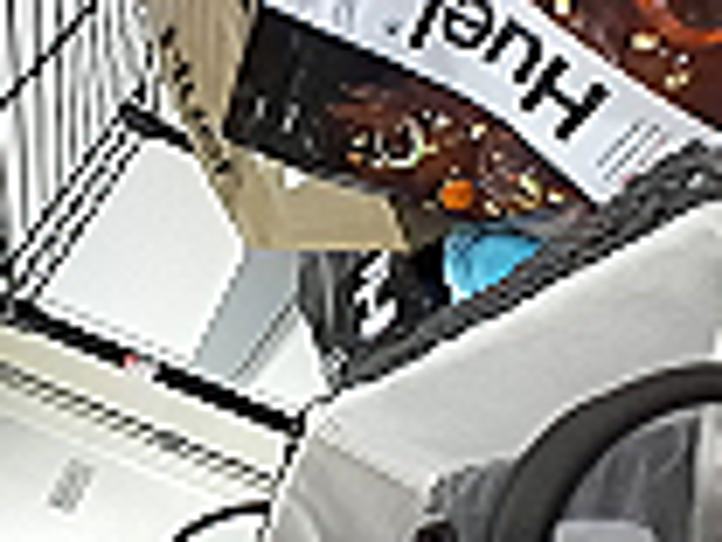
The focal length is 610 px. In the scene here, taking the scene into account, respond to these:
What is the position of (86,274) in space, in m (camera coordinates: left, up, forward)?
(0.625, -0.008, 1.401)

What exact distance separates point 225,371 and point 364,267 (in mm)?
1047

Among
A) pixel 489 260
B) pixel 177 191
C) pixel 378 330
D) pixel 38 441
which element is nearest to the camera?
pixel 489 260

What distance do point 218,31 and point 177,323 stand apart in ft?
3.77

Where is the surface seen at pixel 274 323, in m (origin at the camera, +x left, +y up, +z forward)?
(0.195, -0.117, 1.379)

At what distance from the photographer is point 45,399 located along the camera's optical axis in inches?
103.46

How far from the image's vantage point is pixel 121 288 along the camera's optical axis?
1.42 meters

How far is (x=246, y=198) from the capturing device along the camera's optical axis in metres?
0.57

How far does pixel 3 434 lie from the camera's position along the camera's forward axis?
2.68 metres

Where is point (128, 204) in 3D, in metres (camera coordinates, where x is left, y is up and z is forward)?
(0.430, 0.123, 1.134)

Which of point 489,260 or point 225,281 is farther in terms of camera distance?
point 225,281

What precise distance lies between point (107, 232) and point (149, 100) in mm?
454

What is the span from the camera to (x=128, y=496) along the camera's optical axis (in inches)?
111.50

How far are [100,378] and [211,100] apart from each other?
8.305 ft

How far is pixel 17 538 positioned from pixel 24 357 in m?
0.75

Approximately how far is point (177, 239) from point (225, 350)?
0.39 meters

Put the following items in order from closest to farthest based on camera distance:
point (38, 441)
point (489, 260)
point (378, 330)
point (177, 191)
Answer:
point (489, 260), point (378, 330), point (177, 191), point (38, 441)

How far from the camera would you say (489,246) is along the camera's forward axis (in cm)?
46.1

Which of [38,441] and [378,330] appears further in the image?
[38,441]

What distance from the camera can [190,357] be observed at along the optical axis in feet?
5.46

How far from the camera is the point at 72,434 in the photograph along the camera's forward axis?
2.65 m

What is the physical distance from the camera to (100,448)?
2.75 meters
